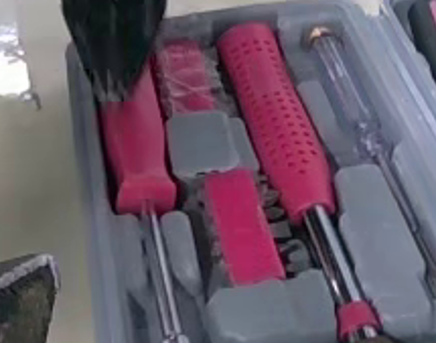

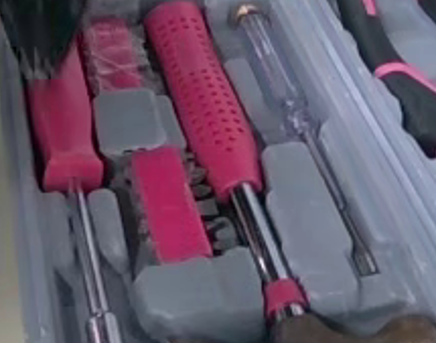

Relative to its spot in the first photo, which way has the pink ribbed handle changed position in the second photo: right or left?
Left
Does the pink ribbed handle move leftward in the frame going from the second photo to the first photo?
No
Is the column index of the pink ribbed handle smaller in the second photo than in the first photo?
Yes
